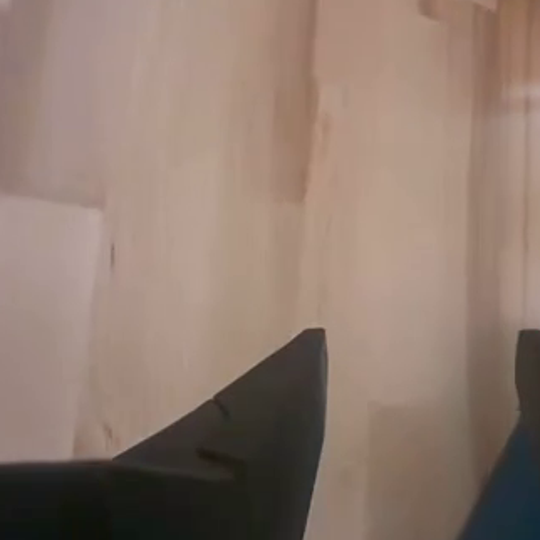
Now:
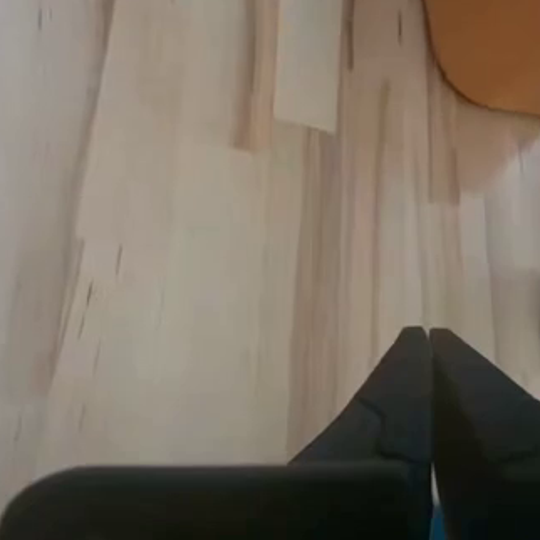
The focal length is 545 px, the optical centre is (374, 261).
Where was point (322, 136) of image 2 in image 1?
[487, 14]
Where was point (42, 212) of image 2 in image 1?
[289, 52]
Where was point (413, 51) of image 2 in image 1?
out of view
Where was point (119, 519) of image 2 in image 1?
on the gripper
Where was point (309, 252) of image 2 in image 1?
[478, 115]
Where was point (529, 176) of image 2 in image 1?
out of view
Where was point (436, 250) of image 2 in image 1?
out of view
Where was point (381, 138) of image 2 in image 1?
[529, 22]
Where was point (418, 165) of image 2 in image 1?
out of view
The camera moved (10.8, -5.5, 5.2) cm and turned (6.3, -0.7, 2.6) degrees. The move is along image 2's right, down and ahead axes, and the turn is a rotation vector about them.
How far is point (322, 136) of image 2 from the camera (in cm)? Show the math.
In image 1: (487, 14)
Lens distortion: small
Without the rotation = (487, 14) rotated by (-6.3, 0.7, -2.6) degrees = (479, 78)
Parallax in x = 479 - 322 = 157 px
Pixels from centre = 479 - 374 = 105 px
Depth = (focal length × move right - pixels from centre × move ahead) / parallax = (545 × 10.8 - 105 × 5.2) / 157 = (5886 - 546) / 157 = 5340 / 157 = 34.0 cm
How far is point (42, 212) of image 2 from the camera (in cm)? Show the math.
In image 1: (289, 52)
Lens distortion: small
Without the rotation = (289, 52) rotated by (-6.3, 0.7, -2.6) degrees = (291, 122)
Parallax in x = 291 - 42 = 249 px
Pixels from centre = 291 - 374 = -83 px
Depth = (focal length × move right - pixels from centre × move ahead) / parallax = (545 × 10.8 - (-83) × 5.2) / 249 = (5886 - (-431.6)) / 249 = 6317.6 / 249 = 25.4 cm
